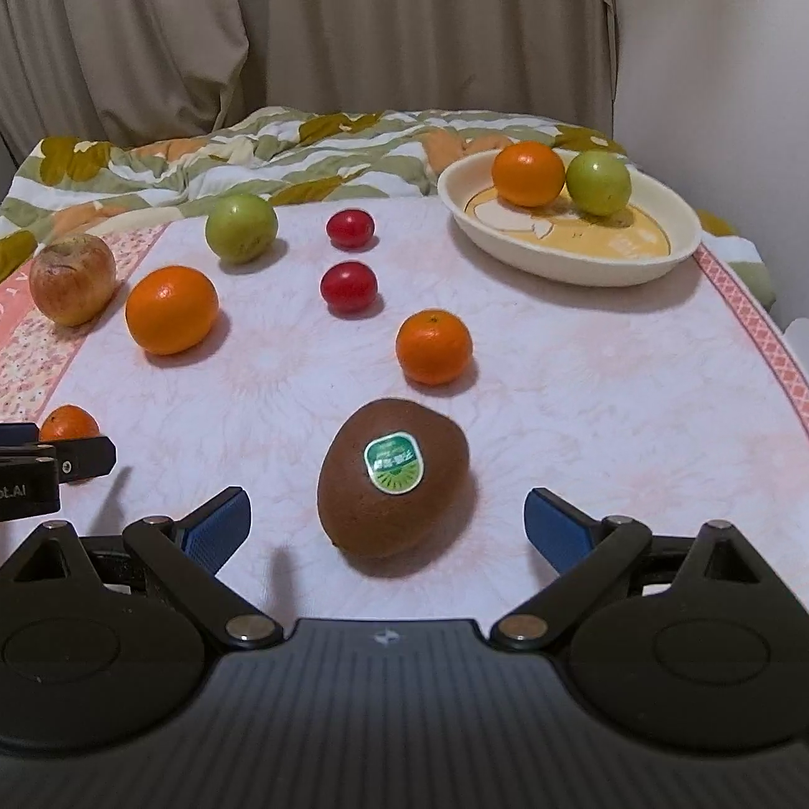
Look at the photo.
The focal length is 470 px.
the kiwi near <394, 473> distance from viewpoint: 14.1 cm
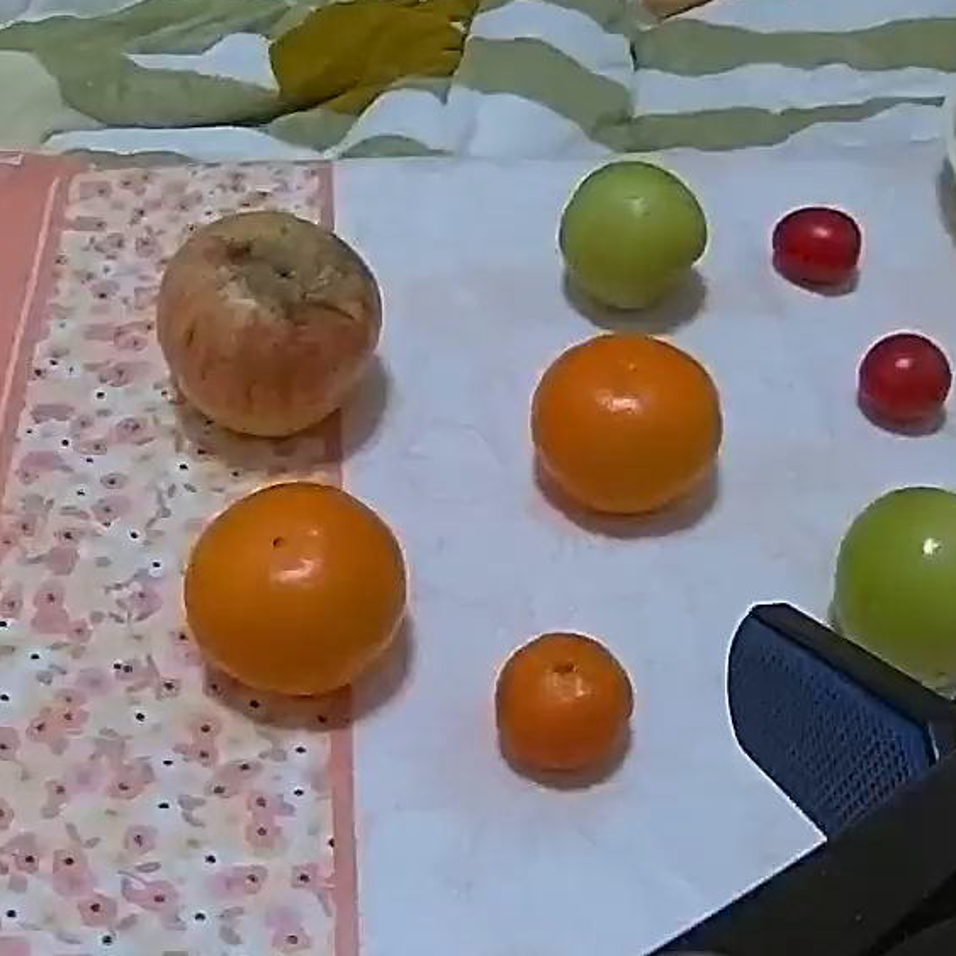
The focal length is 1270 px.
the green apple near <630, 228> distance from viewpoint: 43.7 cm
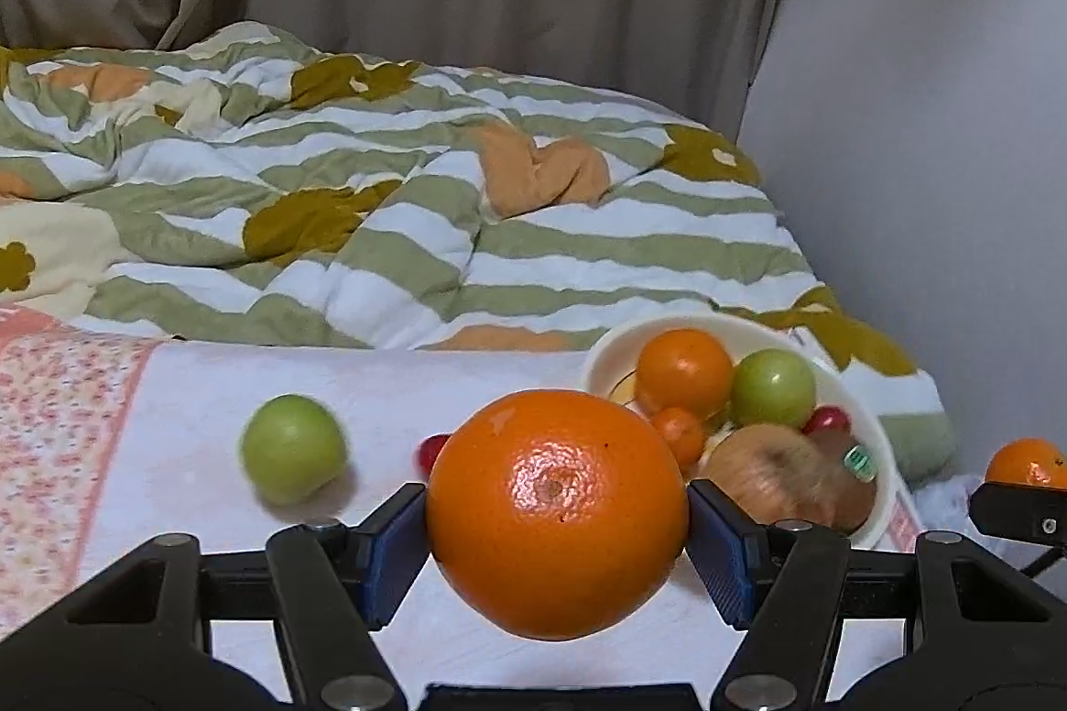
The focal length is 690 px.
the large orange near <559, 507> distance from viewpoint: 12.8 cm
